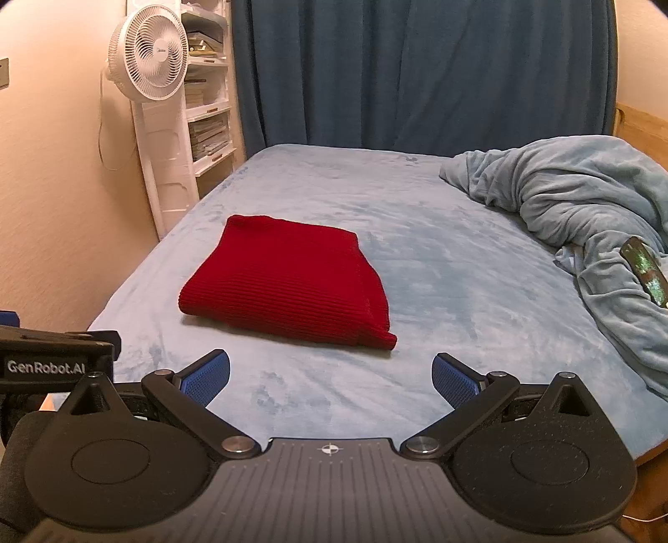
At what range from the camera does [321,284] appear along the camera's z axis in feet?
1.50

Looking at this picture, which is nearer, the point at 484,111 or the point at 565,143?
the point at 565,143

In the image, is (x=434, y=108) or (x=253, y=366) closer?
(x=253, y=366)

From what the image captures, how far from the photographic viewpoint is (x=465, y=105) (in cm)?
124.7

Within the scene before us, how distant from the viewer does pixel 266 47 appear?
1161mm

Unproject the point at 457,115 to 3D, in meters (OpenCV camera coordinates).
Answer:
(0.613, -0.802, 1.287)

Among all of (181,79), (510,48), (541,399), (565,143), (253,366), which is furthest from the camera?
(510,48)

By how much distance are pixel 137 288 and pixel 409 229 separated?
0.65 m

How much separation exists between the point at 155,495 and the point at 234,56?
5.601 ft

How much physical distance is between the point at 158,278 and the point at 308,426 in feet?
1.45

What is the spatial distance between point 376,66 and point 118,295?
1.41m

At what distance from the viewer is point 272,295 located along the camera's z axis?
43.7cm

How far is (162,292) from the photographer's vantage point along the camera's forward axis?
0.54 m

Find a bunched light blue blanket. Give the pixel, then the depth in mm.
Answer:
[584, 209], 558 mm

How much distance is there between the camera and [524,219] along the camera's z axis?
80.9 cm

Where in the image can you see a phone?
(645, 272)

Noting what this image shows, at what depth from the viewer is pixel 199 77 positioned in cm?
112.6

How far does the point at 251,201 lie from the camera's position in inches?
35.46

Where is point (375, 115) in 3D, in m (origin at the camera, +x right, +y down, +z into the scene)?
(0.212, -0.812, 1.381)
